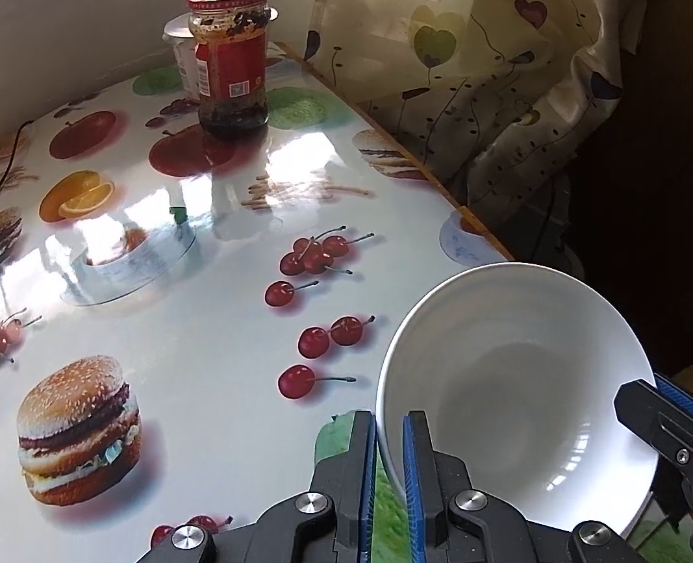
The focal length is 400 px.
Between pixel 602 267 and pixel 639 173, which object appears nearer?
pixel 639 173

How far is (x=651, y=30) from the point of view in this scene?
500 mm

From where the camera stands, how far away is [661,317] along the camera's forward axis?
2.284 ft

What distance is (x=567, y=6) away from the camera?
354mm

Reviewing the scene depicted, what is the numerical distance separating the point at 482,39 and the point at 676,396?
1.460 ft

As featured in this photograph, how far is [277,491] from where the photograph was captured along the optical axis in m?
0.176

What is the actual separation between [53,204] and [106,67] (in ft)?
0.812

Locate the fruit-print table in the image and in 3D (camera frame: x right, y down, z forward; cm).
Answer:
(180,328), at (-9.9, 2.6, 22.3)

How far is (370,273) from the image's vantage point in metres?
0.256

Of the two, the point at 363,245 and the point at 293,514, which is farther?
the point at 363,245

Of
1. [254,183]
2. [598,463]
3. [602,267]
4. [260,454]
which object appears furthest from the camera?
[602,267]

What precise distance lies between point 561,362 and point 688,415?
6.1 cm

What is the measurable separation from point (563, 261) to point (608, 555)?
2.599ft

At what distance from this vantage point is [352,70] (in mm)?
445

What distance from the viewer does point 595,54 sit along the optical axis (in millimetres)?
345

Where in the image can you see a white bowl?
(518,399)

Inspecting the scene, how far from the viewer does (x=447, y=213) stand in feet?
0.959

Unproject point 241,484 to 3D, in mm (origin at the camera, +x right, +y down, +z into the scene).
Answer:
(-55, 99, 176)

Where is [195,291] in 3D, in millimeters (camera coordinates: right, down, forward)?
(-95, 5, 238)
